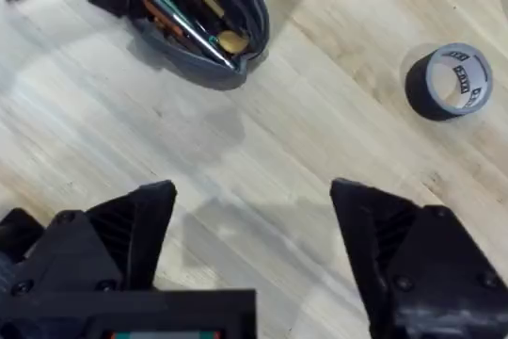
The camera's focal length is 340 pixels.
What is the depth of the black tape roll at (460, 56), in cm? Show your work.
True size ≈ 9.0 cm
Opposite edges: (437, 49), (460, 116)
Apparent size = sqrt((460 - 437)^2 + (116 - 49)^2) = 71 px
Distance from the camera = focal length * true size / apparent size = 340 * 9.0 / 71 = 43.1 cm
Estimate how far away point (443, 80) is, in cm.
48.8
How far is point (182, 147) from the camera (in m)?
0.45
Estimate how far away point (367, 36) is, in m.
0.48
